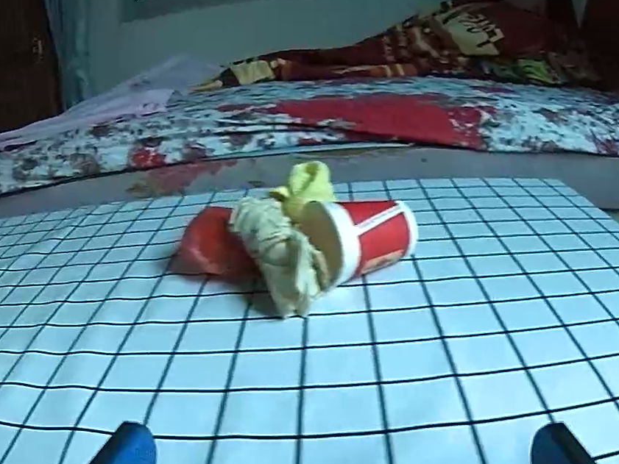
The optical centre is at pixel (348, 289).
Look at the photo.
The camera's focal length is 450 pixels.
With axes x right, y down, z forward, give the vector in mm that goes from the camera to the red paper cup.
(15, -45, 323)

